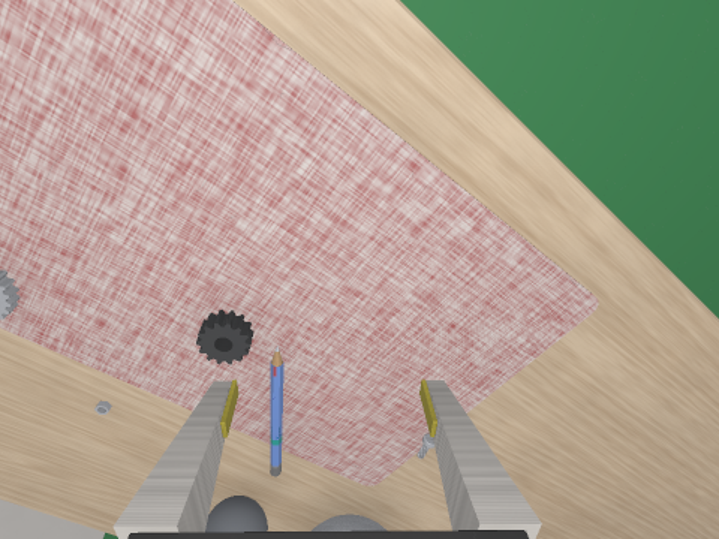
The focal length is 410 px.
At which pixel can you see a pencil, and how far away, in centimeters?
(276, 412), 31.2 centimeters

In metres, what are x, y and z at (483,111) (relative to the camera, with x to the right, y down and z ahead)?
(0.066, -0.086, 0.228)

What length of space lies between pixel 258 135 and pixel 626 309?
27.9cm

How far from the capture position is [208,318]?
0.267 m

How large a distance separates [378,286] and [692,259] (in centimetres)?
114.5

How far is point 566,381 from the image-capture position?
13.33 inches

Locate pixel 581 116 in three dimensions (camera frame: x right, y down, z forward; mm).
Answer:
(450, -315, 872)

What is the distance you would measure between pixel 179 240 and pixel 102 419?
184 millimetres

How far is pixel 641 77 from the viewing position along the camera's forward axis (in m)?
0.846

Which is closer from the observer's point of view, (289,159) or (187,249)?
(289,159)

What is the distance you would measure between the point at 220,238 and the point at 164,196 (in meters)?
0.040

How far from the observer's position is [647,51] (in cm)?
82.4

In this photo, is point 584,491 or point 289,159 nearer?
point 289,159

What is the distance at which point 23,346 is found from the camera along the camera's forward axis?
0.275 metres

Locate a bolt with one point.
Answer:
[426, 445]

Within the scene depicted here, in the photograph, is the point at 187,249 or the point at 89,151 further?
the point at 187,249

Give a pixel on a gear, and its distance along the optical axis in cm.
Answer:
(229,330), 26.2 cm

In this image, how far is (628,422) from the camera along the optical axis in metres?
0.371

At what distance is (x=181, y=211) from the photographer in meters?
0.236

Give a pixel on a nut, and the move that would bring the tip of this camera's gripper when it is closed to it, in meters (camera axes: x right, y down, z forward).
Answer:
(102, 407), offset (-0.191, 0.066, 0.162)

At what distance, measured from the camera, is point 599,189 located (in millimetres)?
959

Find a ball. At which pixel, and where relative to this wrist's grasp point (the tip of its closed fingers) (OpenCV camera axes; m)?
(237, 515), offset (-0.094, 0.168, 0.196)
